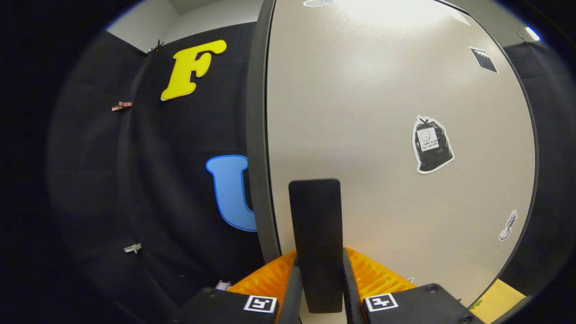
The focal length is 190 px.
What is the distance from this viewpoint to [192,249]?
614 mm

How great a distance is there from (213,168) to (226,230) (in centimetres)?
25.3

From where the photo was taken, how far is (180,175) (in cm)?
63.7

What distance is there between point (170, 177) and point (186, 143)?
164 mm

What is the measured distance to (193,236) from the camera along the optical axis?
615mm

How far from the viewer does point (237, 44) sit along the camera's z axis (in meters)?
0.648

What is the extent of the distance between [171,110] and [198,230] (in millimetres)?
552

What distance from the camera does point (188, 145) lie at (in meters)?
0.641

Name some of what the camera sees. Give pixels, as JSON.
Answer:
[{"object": "shoe cabinet door", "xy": [386, 99]}, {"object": "black upright handle", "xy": [315, 226]}]

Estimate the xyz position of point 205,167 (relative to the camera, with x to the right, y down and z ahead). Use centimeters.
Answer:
(-29.7, 1.9, 63.1)

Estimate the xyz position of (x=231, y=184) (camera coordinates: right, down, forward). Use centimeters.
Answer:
(-18.7, 8.1, 60.1)

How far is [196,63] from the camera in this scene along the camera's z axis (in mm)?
647

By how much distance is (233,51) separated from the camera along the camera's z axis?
25.51 inches

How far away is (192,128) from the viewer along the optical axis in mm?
643

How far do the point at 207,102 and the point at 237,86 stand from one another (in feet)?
0.426
